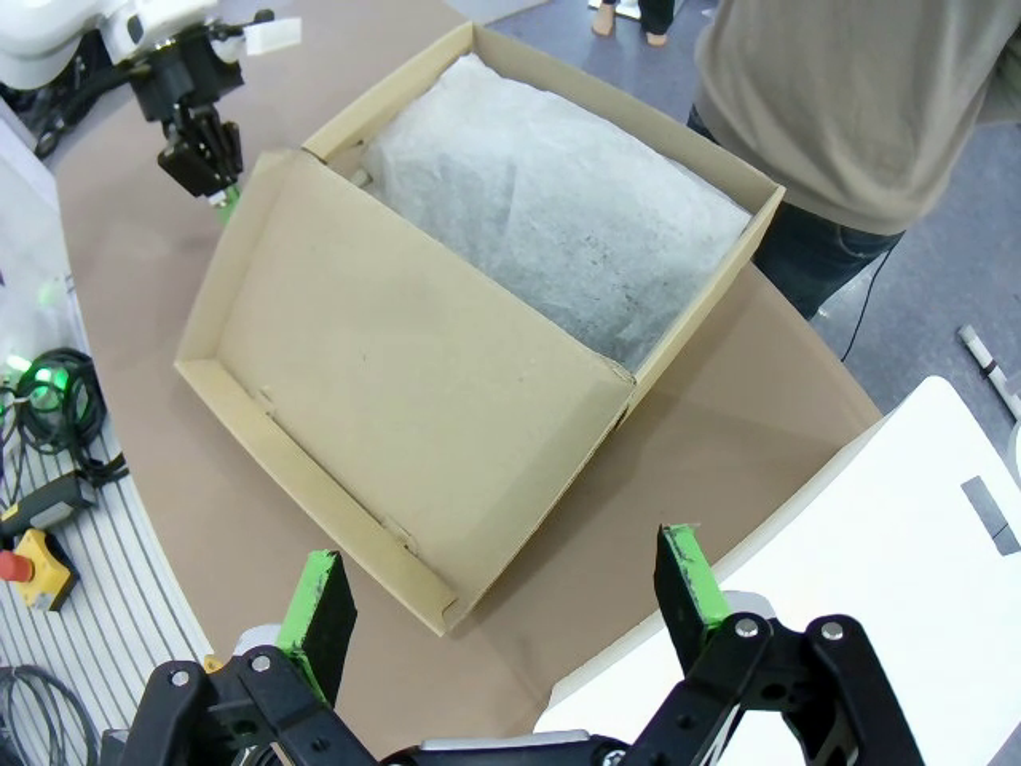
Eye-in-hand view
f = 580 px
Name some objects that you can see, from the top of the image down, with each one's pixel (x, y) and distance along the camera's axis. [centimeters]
white wrapped package: [603, 235]; 42.7 cm
coiled black cable: [58, 406]; 59.5 cm
open cardboard box: [421, 414]; 41.3 cm

